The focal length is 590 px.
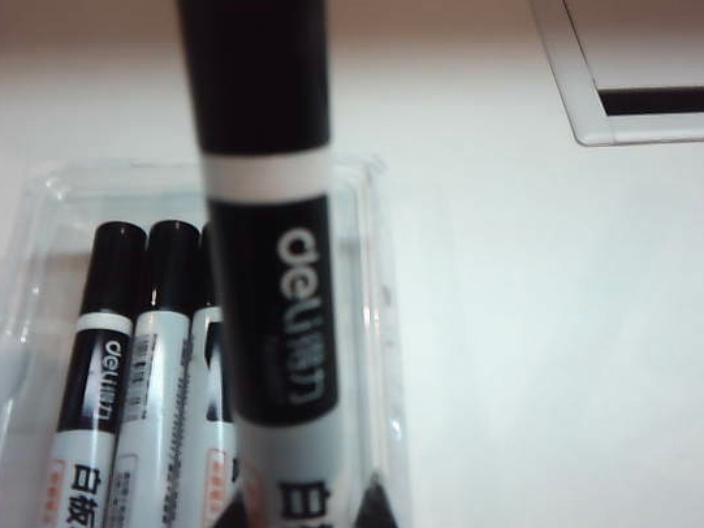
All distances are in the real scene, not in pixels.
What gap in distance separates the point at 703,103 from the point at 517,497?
0.577 ft

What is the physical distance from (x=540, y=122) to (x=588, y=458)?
12.7cm

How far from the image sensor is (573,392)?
0.175 metres

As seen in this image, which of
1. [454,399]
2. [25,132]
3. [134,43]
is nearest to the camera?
[454,399]

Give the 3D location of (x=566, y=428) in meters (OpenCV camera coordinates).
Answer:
(0.062, 0.048, 0.170)

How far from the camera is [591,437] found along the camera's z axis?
16.8cm

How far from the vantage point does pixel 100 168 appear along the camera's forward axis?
0.213 meters

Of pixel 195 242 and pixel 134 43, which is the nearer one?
pixel 195 242

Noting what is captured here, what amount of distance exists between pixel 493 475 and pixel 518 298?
0.057 m

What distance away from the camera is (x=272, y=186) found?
0.061m

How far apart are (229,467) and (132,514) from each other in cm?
2.4

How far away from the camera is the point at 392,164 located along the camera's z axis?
0.712 ft

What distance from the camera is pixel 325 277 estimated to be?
0.068 meters

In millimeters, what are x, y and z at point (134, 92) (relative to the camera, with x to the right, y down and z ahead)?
(-84, -66, 232)

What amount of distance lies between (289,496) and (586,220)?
0.536ft

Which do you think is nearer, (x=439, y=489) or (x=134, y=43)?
(x=439, y=489)

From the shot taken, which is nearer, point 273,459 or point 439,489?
point 273,459

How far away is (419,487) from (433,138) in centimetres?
12.6

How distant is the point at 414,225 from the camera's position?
0.668 feet

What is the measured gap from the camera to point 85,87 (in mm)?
233

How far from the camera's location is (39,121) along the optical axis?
0.736 feet

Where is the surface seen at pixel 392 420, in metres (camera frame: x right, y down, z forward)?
(0.012, 0.045, 0.170)

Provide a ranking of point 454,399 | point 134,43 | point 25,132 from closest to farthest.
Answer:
point 454,399 → point 25,132 → point 134,43
